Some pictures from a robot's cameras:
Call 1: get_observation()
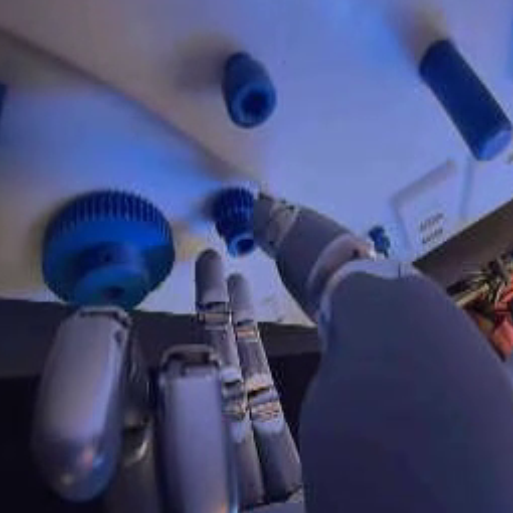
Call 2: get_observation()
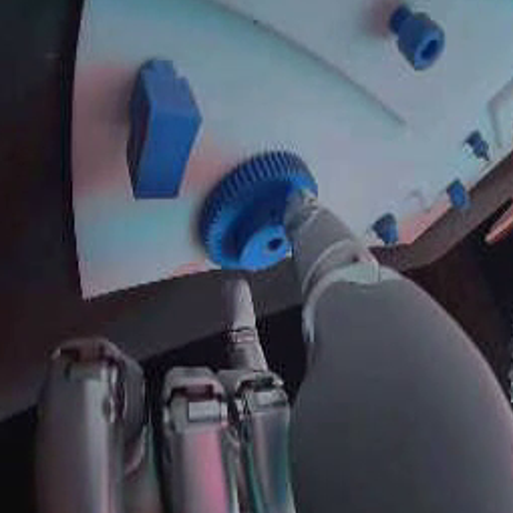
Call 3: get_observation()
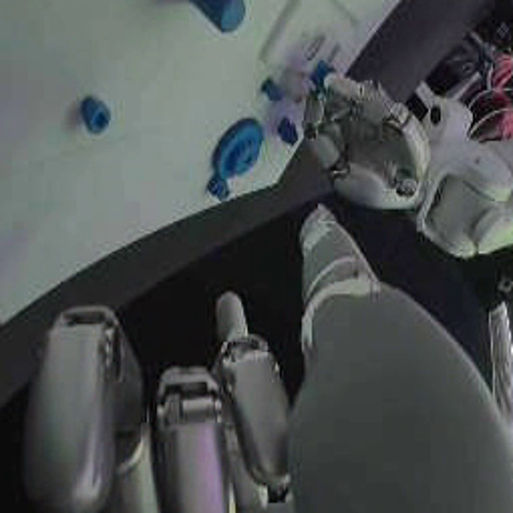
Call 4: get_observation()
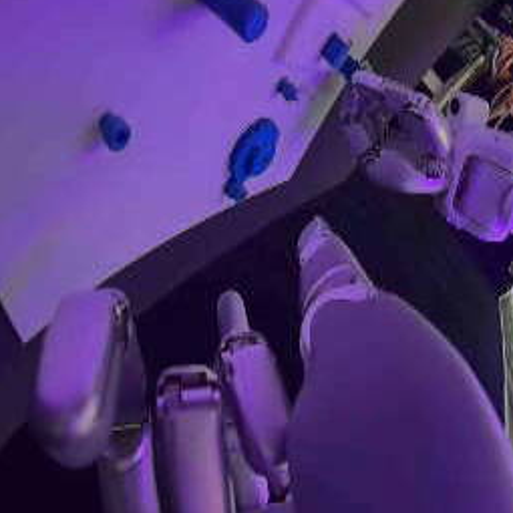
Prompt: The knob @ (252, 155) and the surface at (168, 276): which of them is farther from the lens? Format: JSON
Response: {"value": "surface at (168, 276)"}

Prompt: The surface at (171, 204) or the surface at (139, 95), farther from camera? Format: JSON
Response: {"value": "surface at (171, 204)"}

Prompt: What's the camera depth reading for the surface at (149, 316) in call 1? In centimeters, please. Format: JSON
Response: {"value_cm": 19.7}

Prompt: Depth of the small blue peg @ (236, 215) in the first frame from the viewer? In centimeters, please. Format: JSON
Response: {"value_cm": 12.3}

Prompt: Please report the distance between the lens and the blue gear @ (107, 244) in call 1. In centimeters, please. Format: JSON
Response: {"value_cm": 10.7}

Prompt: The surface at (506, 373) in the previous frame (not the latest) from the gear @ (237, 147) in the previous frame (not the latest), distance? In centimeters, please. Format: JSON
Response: {"value_cm": 231.7}

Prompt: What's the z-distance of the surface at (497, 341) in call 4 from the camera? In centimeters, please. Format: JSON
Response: {"value_cm": 156.8}

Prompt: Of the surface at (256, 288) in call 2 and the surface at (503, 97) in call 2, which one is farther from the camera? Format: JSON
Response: {"value": "surface at (256, 288) in call 2"}

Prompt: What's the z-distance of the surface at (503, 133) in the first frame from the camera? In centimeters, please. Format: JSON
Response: {"value_cm": 6.2}

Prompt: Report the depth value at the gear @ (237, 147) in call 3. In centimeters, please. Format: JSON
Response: {"value_cm": 27.5}

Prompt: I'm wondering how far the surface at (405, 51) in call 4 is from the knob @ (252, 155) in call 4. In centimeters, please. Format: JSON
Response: {"value_cm": 32.7}

